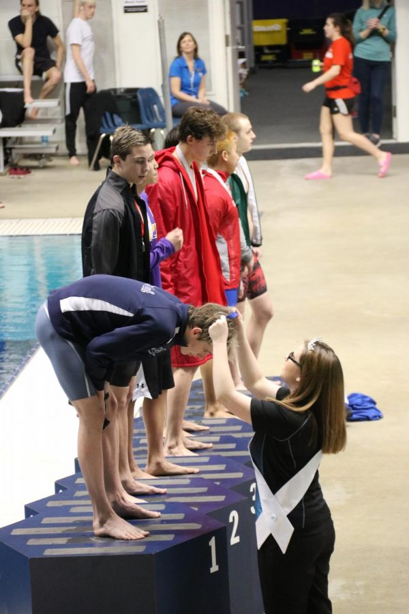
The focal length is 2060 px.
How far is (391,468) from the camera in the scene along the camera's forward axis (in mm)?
10203

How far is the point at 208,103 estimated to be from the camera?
87.4 feet

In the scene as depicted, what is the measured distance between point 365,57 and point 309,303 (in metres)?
10.7

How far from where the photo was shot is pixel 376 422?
37.2ft

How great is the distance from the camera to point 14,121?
2742cm

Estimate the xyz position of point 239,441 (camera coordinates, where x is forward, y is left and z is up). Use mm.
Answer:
(9117, -156, -597)

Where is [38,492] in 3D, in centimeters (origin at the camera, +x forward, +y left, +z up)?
(999, 81, -90)

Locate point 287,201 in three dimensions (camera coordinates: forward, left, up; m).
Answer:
(23.09, -0.93, 1.18)

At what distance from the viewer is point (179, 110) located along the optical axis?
2616cm

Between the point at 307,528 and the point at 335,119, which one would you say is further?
the point at 335,119

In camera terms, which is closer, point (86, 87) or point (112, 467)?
point (112, 467)

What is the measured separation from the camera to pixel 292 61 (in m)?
49.2

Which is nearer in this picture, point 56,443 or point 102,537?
point 102,537

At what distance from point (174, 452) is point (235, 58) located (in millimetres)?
20719

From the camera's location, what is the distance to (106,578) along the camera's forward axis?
679 cm

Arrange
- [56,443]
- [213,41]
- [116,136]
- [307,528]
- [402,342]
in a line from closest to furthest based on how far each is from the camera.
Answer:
[307,528] < [116,136] < [56,443] < [402,342] < [213,41]

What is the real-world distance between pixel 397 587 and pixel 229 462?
2.98ft

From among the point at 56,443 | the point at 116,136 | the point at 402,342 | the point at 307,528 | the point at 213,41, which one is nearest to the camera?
the point at 307,528

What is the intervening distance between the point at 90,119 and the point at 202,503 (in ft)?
65.7

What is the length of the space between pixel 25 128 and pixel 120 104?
129 cm

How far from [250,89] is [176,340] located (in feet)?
112

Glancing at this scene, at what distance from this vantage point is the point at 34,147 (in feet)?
92.7

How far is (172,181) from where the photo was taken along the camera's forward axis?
9.29 m
